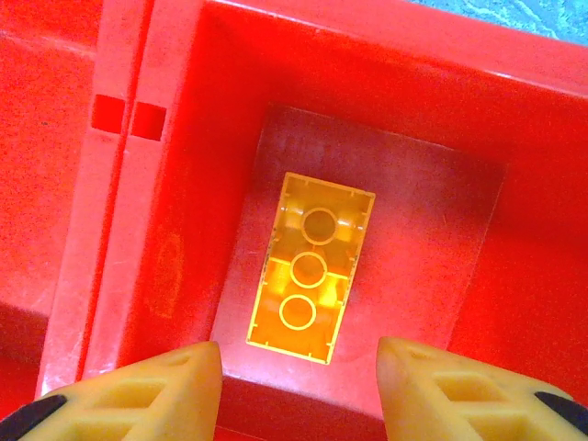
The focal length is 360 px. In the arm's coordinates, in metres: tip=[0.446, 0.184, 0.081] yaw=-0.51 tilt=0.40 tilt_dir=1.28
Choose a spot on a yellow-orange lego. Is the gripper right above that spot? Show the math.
Yellow-orange lego: at (312, 266)
Where the gripper would land: (307, 313)
Gap right in the picture ≈ 0.002 m
Gap up in the picture ≈ 0.017 m
Picture right, in the arm's axes = (cos(yaw), sin(yaw)) = (cos(-0.51), sin(-0.51)) = (0.873, -0.488)
Picture up, in the arm's axes = (-sin(yaw), cos(yaw)) = (0.488, 0.873)
Move = gap right × picture right + gap up × picture up = 0.002 × (0.873, -0.488) + 0.017 × (0.488, 0.873) = (0.010, 0.014) m
Goal = tip + move = (0.446, 0.184) + (0.010, 0.014) = (0.456, 0.198) m
Distance to move = √(0.010² + 0.014²) = 0.017 m
Lined up (within 0.02 m)? 0.017 < 0.02, so yes
